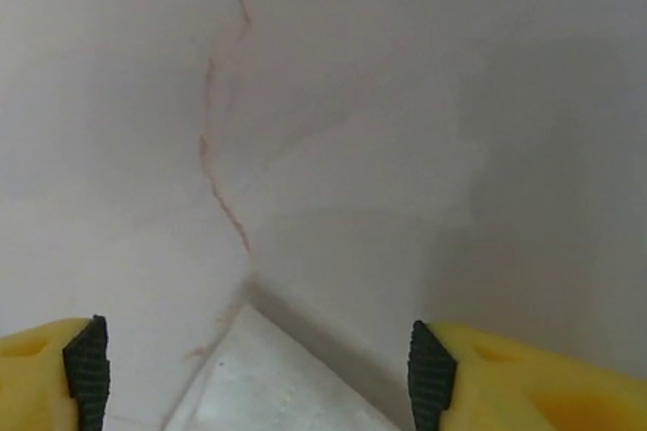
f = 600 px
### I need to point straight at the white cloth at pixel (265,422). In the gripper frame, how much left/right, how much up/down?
1 mm to the right, 28 mm down

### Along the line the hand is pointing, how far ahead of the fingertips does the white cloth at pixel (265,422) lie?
approximately 8 mm

